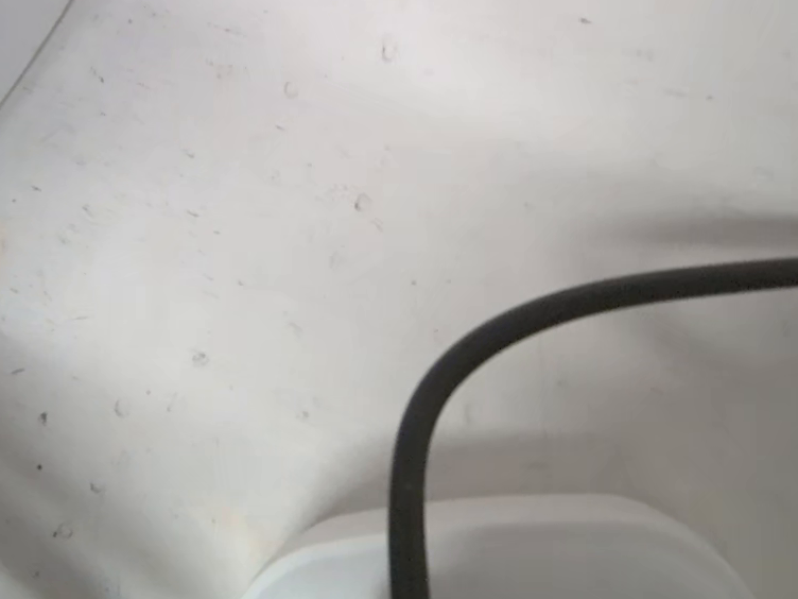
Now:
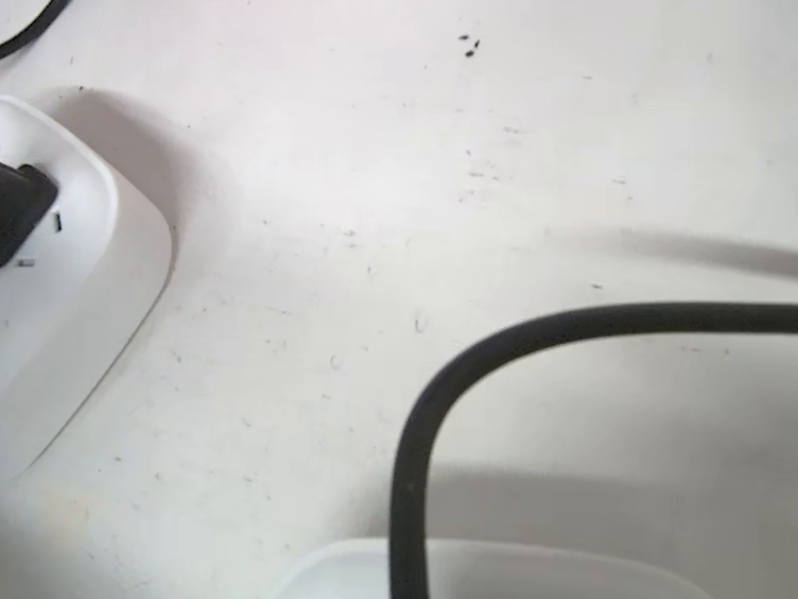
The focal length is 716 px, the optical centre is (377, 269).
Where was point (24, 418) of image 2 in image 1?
out of view
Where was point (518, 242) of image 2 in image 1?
out of view
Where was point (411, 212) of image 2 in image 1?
out of view
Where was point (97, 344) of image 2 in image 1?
out of view
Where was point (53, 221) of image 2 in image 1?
out of view
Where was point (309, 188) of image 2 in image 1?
out of view
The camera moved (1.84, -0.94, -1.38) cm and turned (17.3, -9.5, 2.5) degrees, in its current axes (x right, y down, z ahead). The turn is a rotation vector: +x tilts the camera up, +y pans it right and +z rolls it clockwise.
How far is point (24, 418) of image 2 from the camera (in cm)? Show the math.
In image 1: out of view, so can't triangulate
Estimated depth ≈ 19.4 cm
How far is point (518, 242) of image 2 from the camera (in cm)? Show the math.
In image 1: out of view, so can't triangulate
Estimated depth ≈ 18.1 cm
